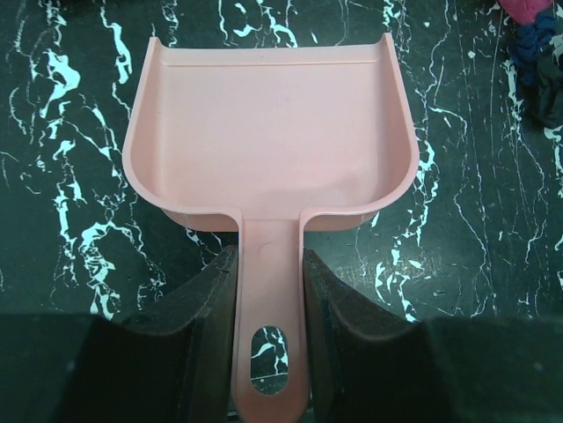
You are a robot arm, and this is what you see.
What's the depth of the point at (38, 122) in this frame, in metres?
I'd estimate 0.294 meters.

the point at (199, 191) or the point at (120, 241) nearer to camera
The point at (199, 191) sits closer.

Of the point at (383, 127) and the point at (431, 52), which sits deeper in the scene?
I'd go with the point at (431, 52).

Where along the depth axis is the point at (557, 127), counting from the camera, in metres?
Around 0.307 meters.

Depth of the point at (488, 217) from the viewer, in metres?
Close to 0.311 meters.

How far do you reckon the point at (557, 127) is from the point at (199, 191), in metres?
Approximately 0.328 meters.

